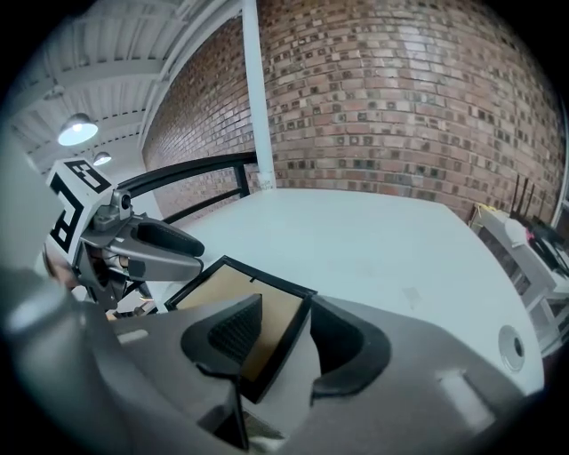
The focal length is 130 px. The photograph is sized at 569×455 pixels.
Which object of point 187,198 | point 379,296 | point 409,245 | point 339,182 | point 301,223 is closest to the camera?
point 379,296

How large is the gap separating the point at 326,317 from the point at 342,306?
0.51 inches

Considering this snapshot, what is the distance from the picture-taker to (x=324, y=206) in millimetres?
379

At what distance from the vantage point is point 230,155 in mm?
707

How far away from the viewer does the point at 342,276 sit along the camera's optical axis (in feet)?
0.533

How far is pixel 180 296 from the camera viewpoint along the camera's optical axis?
125 mm

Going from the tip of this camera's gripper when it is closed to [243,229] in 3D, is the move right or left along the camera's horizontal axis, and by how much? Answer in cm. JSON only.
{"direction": "left", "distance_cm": 9.2}

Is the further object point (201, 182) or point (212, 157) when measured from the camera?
point (201, 182)

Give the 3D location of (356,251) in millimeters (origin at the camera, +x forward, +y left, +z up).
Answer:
(200, -113, -35)

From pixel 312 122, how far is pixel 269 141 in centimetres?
26.0

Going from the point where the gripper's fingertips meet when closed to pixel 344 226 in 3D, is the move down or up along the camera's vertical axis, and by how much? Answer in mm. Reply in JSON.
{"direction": "up", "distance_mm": 62}

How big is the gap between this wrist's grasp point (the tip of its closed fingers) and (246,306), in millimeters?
31

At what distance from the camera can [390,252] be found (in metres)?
0.184

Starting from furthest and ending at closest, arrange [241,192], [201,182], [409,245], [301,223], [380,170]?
[201,182]
[241,192]
[380,170]
[301,223]
[409,245]

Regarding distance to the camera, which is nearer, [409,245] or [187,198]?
[409,245]

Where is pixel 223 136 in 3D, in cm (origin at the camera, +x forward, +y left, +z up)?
(93.1, 51.9, 78.5)

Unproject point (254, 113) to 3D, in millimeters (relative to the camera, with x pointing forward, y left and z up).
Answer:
(575, 166, 626)

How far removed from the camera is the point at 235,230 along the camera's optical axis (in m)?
0.306

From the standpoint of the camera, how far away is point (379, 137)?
494mm

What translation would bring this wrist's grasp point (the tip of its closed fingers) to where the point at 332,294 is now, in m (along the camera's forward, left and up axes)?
(0.036, -0.060, -0.021)

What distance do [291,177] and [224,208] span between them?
535mm

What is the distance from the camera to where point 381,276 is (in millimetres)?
150

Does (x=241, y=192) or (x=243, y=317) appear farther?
(x=241, y=192)

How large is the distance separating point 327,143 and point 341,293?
0.751m

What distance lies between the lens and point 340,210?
34.6 centimetres

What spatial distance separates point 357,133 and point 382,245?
637mm

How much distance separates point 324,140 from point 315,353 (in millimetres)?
825
